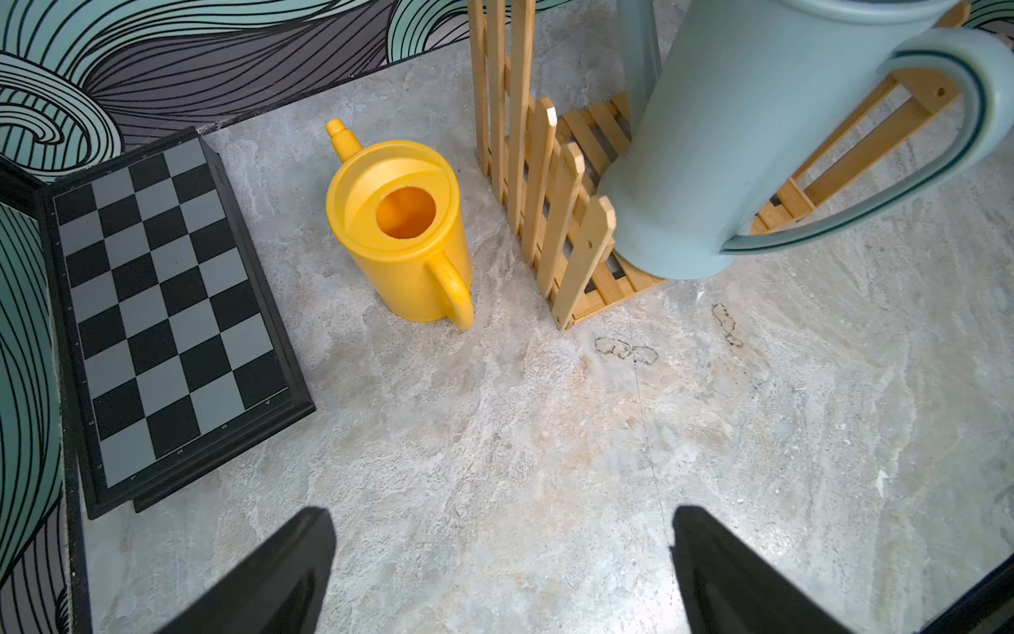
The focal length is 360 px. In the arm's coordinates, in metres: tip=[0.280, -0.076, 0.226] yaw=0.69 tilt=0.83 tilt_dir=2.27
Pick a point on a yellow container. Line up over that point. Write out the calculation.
Yellow container: at (392, 205)
Where the gripper would land: (505, 485)
Gap right in the image ~ -0.079 m
Gap up in the image ~ 0.181 m
Image right, in the arm's axes = (cos(yaw), sin(yaw)) = (cos(0.69), sin(0.69)) = (0.771, 0.637)
Image up, in the arm's axes = (-sin(yaw), cos(yaw)) = (-0.637, 0.771)
Move = gap right * image right + gap up * image up = -0.079 * (0.771, 0.637) + 0.181 * (-0.637, 0.771) = (-0.176, 0.089) m
Target = tip + move = (0.280, -0.076) + (-0.176, 0.089) = (0.104, 0.013) m
Length of the move = sqrt((-0.176)**2 + 0.089**2) = 0.197 m
Already lined up (within 0.02 m)? 0.197 >= 0.02, so no
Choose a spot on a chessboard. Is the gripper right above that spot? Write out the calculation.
Chessboard: at (188, 379)
Where the gripper would land: (505, 485)
Gap right in the image ~ -0.261 m
Gap up in the image ~ 0.078 m
Image right, in the arm's axes = (cos(yaw), sin(yaw)) = (cos(0.69), sin(0.69)) = (0.771, 0.637)
Image up, in the arm's axes = (-sin(yaw), cos(yaw)) = (-0.637, 0.771)
Move = gap right * image right + gap up * image up = -0.261 * (0.771, 0.637) + 0.078 * (-0.637, 0.771) = (-0.251, -0.106) m
Target = tip + move = (0.280, -0.076) + (-0.251, -0.106) = (0.029, -0.182) m
Length of the move = sqrt((-0.251)**2 + (-0.106)**2) = 0.272 m
Lined up (within 0.02 m)? 0.272 >= 0.02, so no
